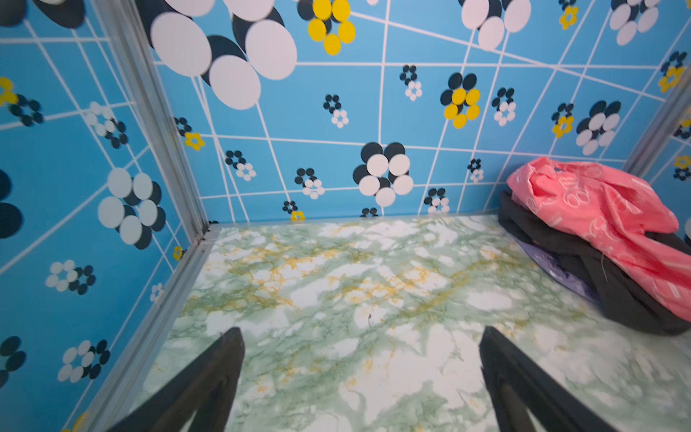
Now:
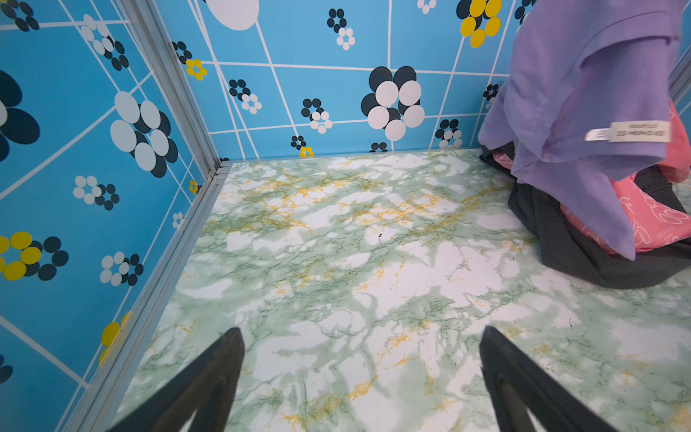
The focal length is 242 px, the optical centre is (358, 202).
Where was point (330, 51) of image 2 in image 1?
[325, 128]
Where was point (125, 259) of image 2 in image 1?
[91, 348]
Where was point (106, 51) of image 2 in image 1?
[107, 132]
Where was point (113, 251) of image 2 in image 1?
[78, 341]
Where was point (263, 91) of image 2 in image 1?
[259, 161]
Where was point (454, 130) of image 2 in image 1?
[441, 197]
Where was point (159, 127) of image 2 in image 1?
[149, 197]
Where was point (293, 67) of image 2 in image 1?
[289, 141]
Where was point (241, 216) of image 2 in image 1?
[225, 292]
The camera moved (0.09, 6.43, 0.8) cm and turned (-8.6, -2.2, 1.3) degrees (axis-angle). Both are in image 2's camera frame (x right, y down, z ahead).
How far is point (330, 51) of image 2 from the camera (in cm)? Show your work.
Match in image 1: (325, 128)
Lens distortion: small, but non-square pixels can throw off triangulation
Estimated depth ≈ 52.0 cm
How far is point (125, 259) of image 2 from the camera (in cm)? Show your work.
Match in image 1: (91, 348)
Lens distortion: small, but non-square pixels can throw off triangulation
Estimated depth ≈ 37.7 cm
